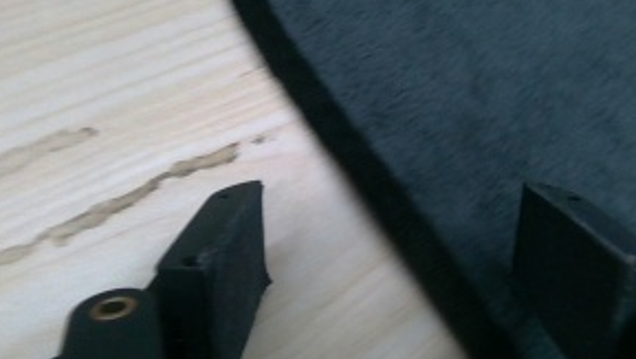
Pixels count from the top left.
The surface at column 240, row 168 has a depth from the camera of 0.123 meters.
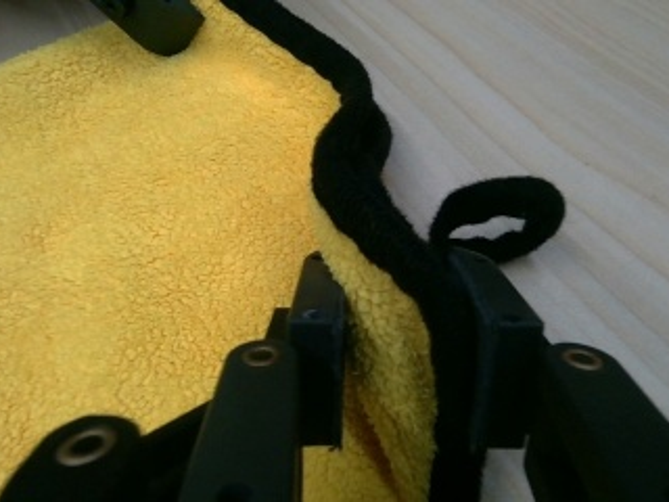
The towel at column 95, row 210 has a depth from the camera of 0.115 meters.
